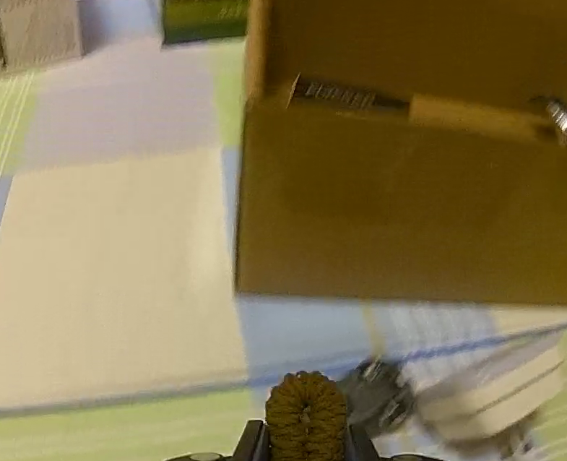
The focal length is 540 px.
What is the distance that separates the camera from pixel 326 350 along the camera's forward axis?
0.901ft

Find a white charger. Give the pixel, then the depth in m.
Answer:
(498, 398), 0.203 m

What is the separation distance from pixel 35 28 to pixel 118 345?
0.947ft

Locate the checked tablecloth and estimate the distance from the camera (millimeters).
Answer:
[36, 250], 298 millimeters

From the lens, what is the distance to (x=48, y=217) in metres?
0.32

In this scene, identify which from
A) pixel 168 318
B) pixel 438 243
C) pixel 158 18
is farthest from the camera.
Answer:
pixel 158 18

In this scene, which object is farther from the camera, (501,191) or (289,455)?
(501,191)

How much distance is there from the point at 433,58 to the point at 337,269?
232 millimetres

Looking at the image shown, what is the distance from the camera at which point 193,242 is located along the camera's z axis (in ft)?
1.03

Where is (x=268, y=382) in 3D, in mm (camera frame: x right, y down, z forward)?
(-8, 75, 260)

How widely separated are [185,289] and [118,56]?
0.26 meters

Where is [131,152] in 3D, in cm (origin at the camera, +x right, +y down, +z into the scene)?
(-10.5, -5.6, 36.0)

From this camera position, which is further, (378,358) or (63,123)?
(63,123)

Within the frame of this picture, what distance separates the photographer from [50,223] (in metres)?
0.31

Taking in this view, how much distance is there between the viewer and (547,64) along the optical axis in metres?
0.41

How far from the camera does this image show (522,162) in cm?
21.3

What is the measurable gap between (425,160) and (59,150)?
0.851 ft

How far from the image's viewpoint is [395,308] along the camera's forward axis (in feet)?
0.97

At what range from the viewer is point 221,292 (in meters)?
0.29
